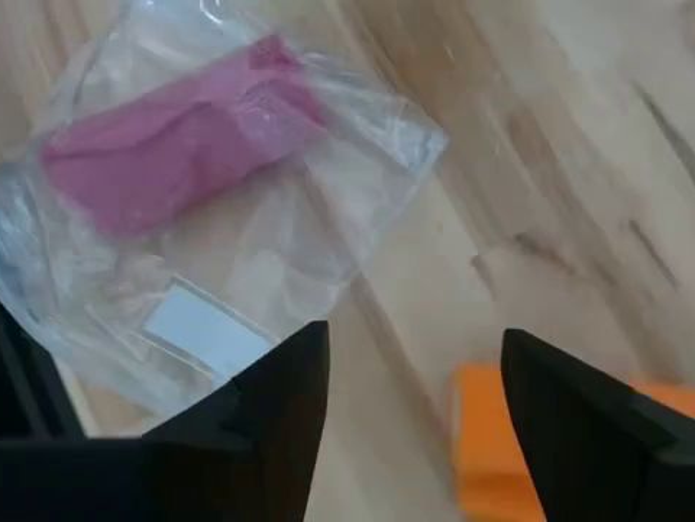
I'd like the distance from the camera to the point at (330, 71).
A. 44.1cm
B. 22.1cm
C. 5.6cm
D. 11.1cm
B.
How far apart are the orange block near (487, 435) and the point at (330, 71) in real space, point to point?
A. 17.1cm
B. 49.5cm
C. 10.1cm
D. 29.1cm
A.
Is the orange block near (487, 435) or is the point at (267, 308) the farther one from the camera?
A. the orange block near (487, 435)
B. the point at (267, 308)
B.
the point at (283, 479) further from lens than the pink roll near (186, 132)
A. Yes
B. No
B.
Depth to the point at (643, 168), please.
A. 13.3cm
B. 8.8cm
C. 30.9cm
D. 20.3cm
D.
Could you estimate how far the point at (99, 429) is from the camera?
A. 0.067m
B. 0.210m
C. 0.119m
B.
